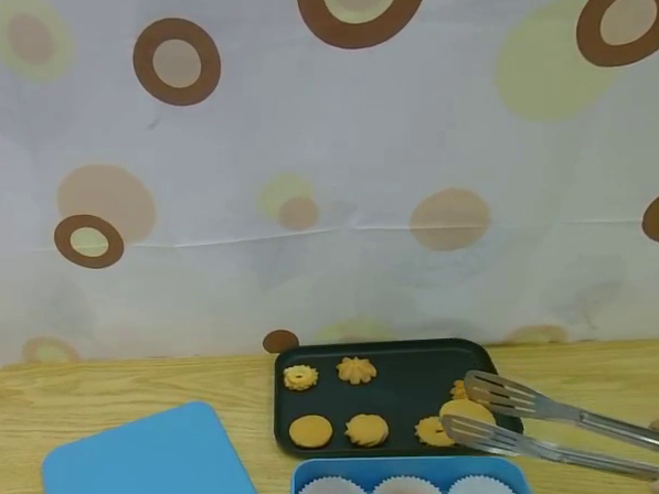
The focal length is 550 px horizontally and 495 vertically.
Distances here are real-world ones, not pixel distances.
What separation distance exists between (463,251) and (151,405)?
386mm

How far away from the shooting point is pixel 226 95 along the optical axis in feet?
1.608

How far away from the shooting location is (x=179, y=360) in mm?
651

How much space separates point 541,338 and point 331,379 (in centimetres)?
24.9

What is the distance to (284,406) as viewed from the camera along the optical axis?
1.870 ft

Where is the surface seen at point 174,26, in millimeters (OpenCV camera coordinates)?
(-127, -199, 456)

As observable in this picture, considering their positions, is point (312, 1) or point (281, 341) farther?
point (281, 341)

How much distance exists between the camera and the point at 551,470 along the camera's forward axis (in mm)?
507

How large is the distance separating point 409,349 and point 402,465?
19.5 cm

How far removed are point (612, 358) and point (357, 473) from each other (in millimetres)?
340

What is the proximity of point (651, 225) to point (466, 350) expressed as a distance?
8.70 inches

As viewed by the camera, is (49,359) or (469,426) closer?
(469,426)

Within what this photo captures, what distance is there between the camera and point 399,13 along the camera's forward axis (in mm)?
471

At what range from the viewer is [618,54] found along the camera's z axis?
19.44 inches

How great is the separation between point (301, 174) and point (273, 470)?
0.319 meters

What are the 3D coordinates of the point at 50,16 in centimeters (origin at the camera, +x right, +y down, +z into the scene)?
(-22.6, -20.8, 44.0)

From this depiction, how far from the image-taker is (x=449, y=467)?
474 millimetres

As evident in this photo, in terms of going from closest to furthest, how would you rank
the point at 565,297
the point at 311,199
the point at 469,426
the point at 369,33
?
the point at 469,426 → the point at 369,33 → the point at 311,199 → the point at 565,297

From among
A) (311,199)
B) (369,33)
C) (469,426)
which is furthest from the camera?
(311,199)

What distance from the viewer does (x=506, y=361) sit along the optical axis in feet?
2.041

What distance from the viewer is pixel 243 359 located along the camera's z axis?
0.646m

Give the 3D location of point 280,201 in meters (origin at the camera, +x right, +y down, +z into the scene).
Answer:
(-0.050, -0.050, 0.555)
